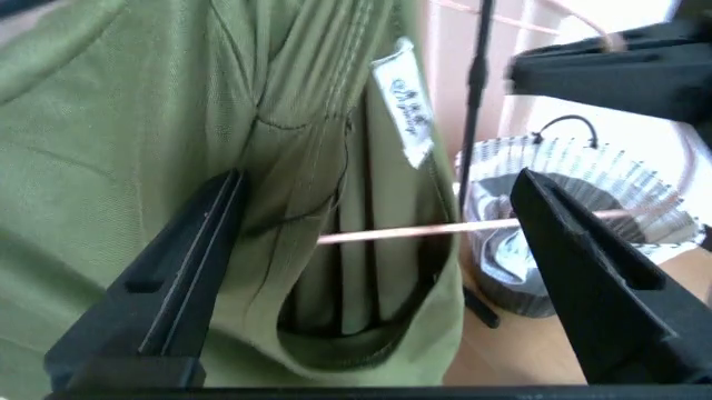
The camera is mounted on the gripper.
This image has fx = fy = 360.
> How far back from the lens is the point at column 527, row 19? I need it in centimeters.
99.5
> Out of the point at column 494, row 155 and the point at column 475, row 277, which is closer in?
point at column 494, row 155
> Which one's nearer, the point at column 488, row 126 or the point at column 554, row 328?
point at column 554, row 328
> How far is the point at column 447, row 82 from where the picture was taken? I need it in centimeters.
98.7
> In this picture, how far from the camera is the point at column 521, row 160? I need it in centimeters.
97.3
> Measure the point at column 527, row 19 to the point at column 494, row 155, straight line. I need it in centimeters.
40.0
